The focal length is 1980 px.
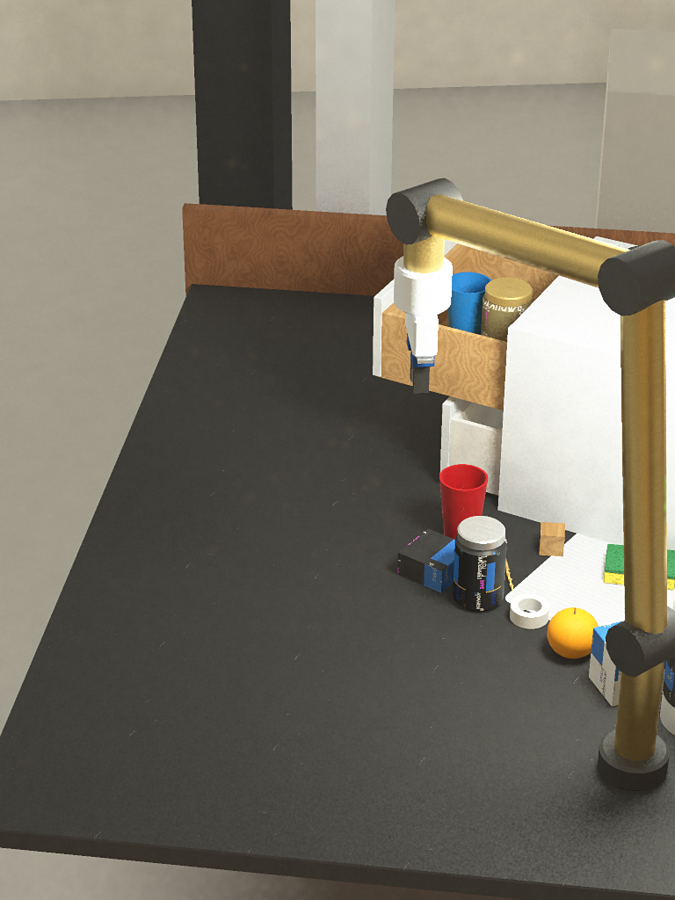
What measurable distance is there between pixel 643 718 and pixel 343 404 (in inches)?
37.05

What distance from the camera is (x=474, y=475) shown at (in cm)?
275.8

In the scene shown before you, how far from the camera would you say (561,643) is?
2.525 m

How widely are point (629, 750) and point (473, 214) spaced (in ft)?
2.142

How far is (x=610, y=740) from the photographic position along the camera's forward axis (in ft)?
7.766

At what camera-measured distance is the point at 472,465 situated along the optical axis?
2.757m

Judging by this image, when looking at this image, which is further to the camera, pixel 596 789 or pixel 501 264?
pixel 501 264

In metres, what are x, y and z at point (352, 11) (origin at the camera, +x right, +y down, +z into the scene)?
(0.025, -0.770, 3.483)

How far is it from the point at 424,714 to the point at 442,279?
54.1 centimetres

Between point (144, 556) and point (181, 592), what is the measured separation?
10.1 centimetres

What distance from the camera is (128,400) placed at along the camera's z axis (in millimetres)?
4342

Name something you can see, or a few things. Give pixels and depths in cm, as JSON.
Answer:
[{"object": "cube", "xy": [552, 539], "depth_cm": 273.1}, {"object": "jar", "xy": [479, 563], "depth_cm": 259.1}]

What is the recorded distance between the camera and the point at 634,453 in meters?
2.143

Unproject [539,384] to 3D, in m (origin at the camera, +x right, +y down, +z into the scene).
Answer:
(0.275, -0.089, 2.702)

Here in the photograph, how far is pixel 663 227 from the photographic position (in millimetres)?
4609

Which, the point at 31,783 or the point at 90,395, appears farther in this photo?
the point at 90,395

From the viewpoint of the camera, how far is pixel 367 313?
334.2 cm

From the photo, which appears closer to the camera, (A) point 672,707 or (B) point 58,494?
(A) point 672,707
